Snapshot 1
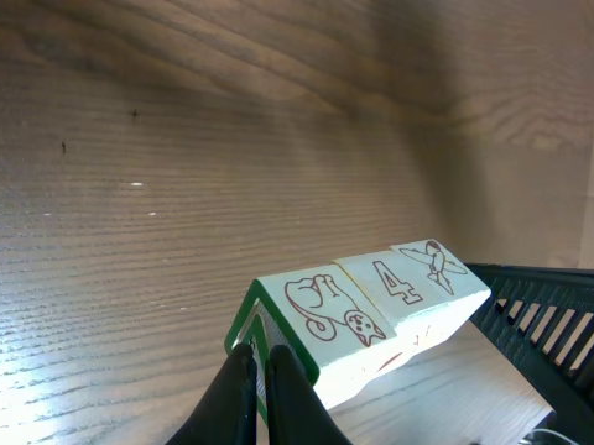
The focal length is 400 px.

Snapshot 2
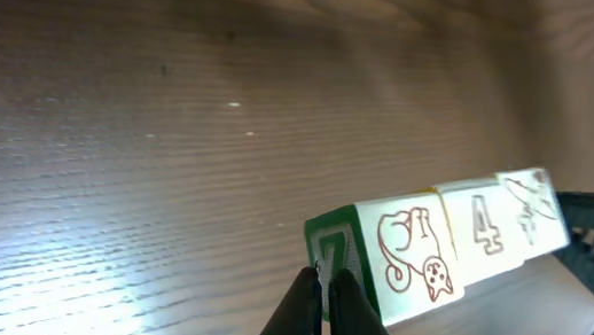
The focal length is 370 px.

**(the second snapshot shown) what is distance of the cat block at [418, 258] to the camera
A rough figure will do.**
Depth: 4 inches.

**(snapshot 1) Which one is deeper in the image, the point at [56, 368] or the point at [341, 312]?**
Farther: the point at [56, 368]

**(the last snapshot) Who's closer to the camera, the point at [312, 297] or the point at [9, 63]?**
Going with the point at [312, 297].

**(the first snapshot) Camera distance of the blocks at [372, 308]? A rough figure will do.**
4 inches from the camera.

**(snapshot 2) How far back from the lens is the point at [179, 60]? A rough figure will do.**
About 7 inches from the camera.

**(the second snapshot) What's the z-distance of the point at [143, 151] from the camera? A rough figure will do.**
I'd say 7 inches.

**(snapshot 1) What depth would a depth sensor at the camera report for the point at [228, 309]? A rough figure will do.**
About 10 inches from the camera.

